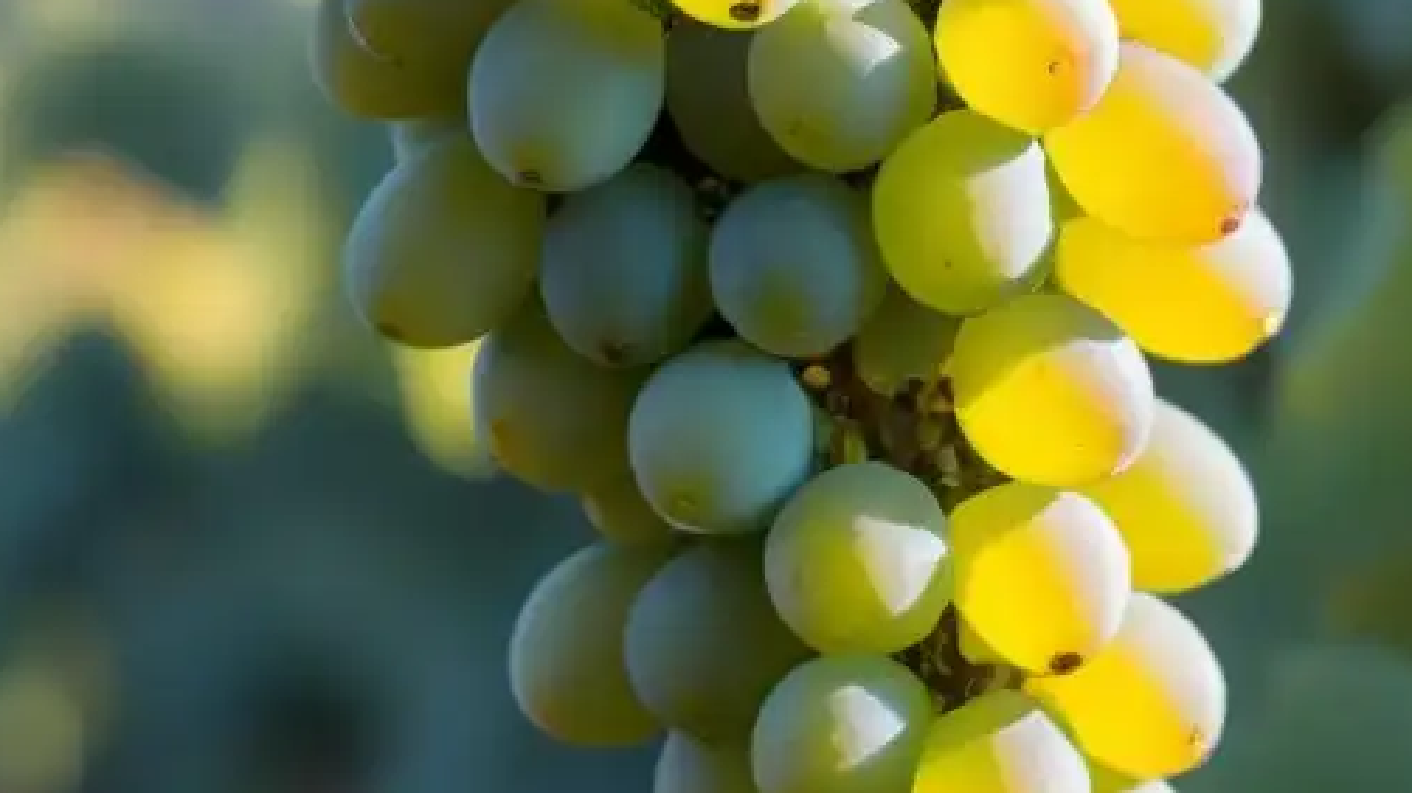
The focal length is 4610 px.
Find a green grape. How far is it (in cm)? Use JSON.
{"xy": [1050, 389], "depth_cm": 40.1}
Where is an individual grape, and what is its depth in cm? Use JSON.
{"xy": [1160, 153], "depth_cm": 40.6}
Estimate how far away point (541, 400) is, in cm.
41.6
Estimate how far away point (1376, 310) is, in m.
0.668
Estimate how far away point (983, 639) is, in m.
0.412
